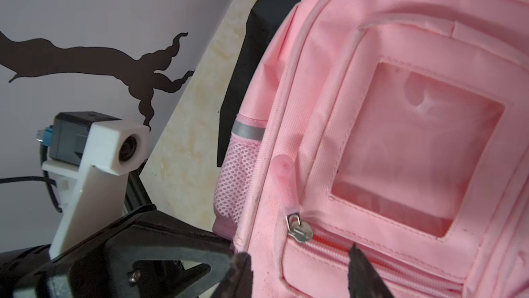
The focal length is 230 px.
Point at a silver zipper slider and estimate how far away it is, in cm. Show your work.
Location: (300, 232)
Edges: (286, 216), (309, 240)
Span in the image = √((309 − 286)² + (240 − 216)²) = 33 px
Actual span ≈ 2.0 cm
Depth = focal length × actual span ÷ span in the image = 230 × 2.0 ÷ 33 = 13.9 cm
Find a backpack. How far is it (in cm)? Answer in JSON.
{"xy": [433, 135], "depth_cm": 13.9}
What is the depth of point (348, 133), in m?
0.143
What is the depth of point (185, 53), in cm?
51.6
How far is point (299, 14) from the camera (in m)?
0.161
